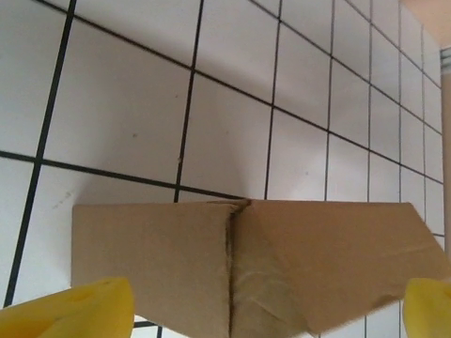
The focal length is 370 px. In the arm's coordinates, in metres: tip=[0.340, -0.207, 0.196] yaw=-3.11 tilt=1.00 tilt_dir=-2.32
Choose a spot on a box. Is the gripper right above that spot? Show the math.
Box: pixel (244, 266)
Going straight down, the gripper lands at: (32, 254)
Offset right in the image: about 0.022 m
Offset up in the image: about 0.003 m
Image right, in the arm's axes = (cos(yaw), sin(yaw)) = (cos(-3.11), sin(-3.11)) = (-1.000, -0.032)
Image up, in the arm's axes = (-sin(yaw), cos(yaw)) = (0.032, -1.000)
Move = offset right * image right + offset up * image up = 0.022 * (-1.000, -0.032) + 0.003 * (0.032, -1.000) = (-0.022, -0.004) m
New position = tip + move = (0.340, -0.207) + (-0.022, -0.004) = (0.318, -0.211) m
Length of the move = sqrt((-0.022)^2 + (-0.004)^2) = 0.022 m
Lined up (within 0.02 m)? 0.022 >= 0.02, so no
